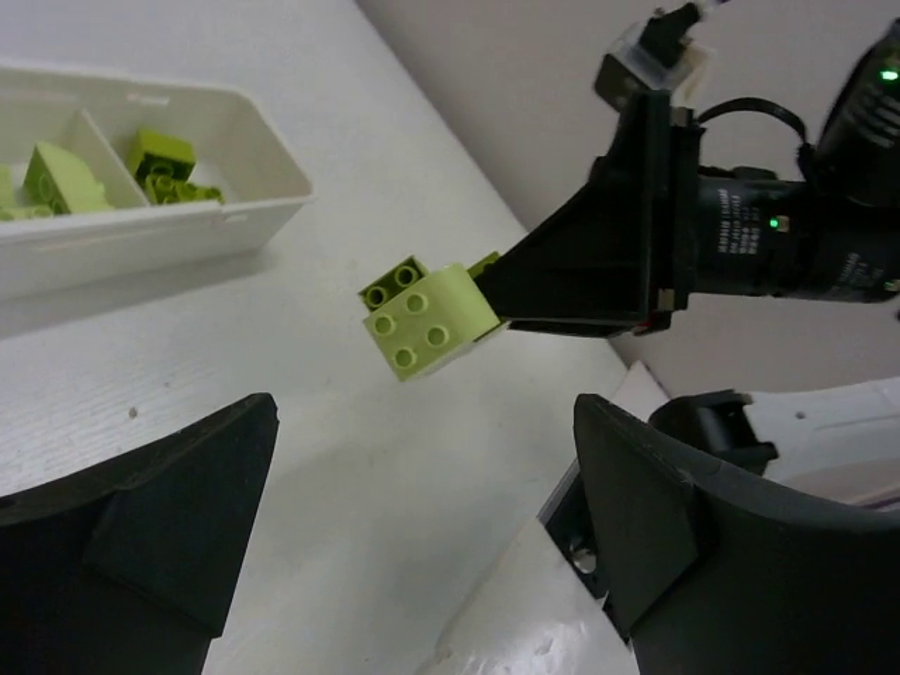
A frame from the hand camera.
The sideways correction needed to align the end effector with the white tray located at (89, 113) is 0.196 m left.
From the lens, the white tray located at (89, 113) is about 0.303 m away.
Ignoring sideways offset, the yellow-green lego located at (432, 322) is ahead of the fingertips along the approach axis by 0.068 m.
